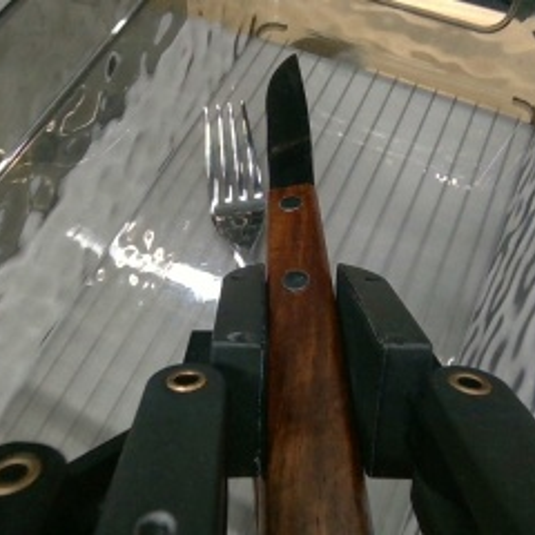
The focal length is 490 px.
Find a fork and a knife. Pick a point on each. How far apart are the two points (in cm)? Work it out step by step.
Fork: at (235, 177), depth ≈ 22.2 cm
Knife: at (299, 302), depth ≈ 9.2 cm
Gap in the image plane ≈ 5.1 cm
Depth gap = 22.2 - 9.2 = 13.0 cm
Total distance = √(gap in the image plane² + depth gap²) = √(5.1² + 13.0²) = 14.0 cm
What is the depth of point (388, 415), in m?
0.074
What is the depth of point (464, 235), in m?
0.209
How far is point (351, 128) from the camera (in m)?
0.235
